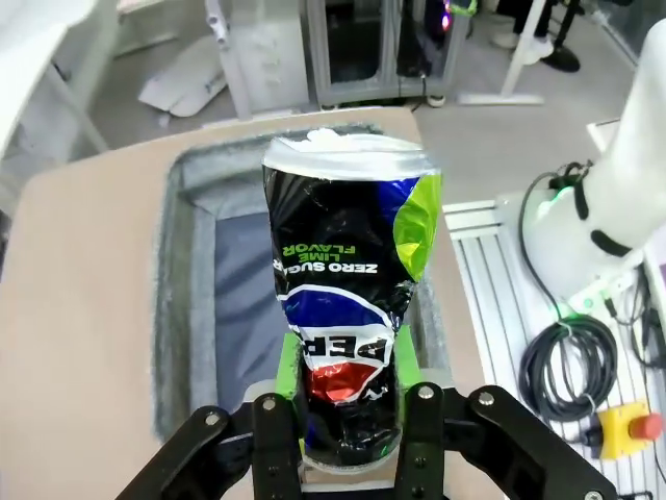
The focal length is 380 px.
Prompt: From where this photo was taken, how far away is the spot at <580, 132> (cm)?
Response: Approximately 146.5 cm.

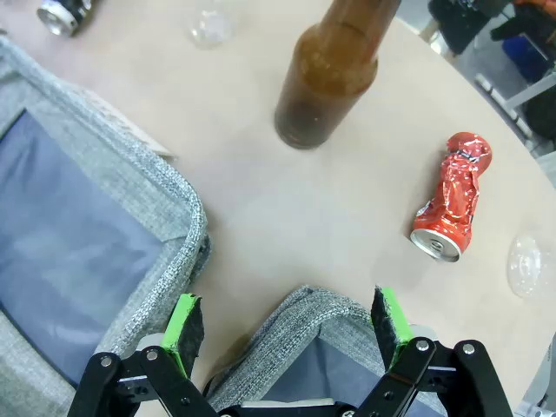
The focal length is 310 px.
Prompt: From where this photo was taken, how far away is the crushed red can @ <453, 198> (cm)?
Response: Approximately 25.3 cm.

